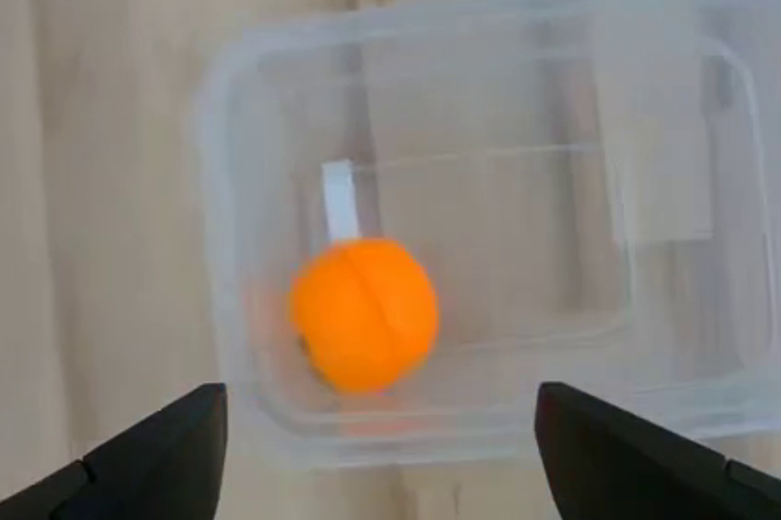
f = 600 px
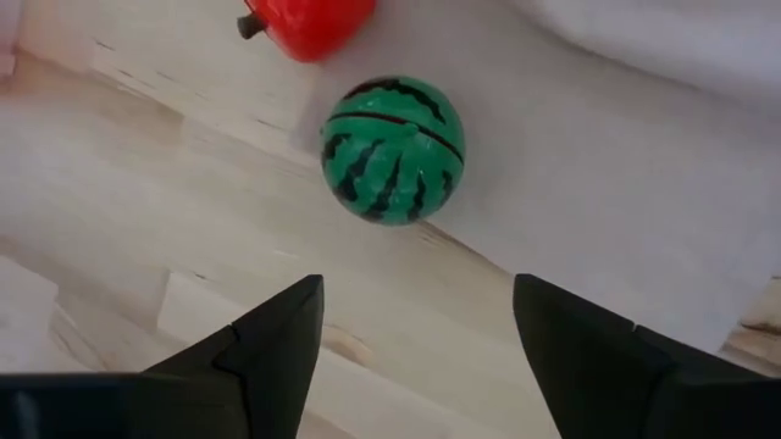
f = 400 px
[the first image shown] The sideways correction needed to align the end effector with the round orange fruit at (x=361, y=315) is 3 mm left.
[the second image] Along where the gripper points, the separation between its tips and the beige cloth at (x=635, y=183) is 80 mm.
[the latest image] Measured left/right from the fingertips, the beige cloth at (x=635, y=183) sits 102 mm right.
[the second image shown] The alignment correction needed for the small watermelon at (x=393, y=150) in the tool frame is 9 mm left and 29 mm up.
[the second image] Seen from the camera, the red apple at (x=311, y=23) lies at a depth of 164 mm.
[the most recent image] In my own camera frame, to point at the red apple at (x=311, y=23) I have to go up.
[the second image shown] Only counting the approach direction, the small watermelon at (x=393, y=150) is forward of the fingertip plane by 51 mm.
